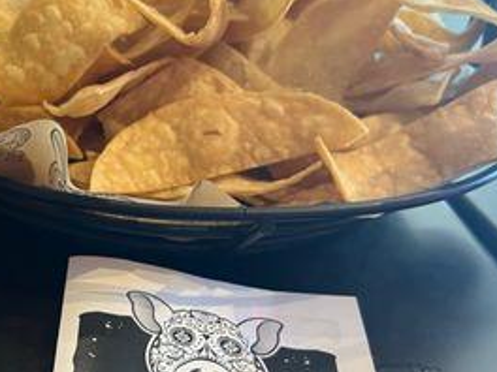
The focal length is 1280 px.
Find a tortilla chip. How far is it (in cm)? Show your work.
Location: (219, 139)
Edges: (95, 166), (351, 113)
Size in the image = sqrt((351 - 95)**2 + (166 - 113)**2) = 261 px
True size ~ 10.2 cm
Depth = focal length * true size / size in the image = 1280 * 10.2 / 261 = 50.0 cm
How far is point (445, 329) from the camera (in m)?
0.483
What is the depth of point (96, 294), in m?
0.465
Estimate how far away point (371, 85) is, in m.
0.548
